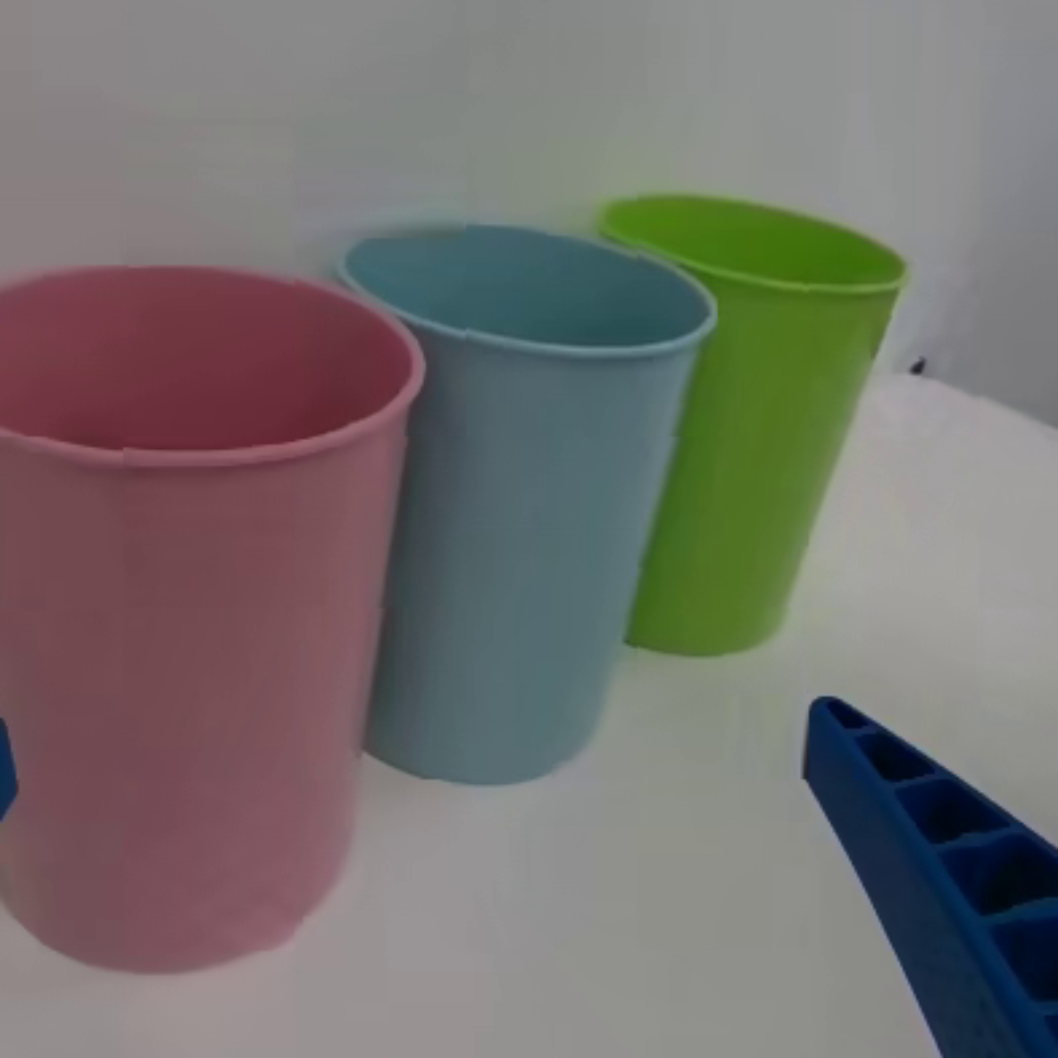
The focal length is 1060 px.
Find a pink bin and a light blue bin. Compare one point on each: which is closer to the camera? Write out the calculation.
Pink bin: pixel (156, 625), depth ~ 31.4 cm
Light blue bin: pixel (518, 518), depth ~ 42.0 cm
Comparison: 31.4 < 42.0
Closer to the camera: pink bin
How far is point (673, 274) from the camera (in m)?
0.48
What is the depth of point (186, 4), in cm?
40.0
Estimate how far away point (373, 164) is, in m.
0.49
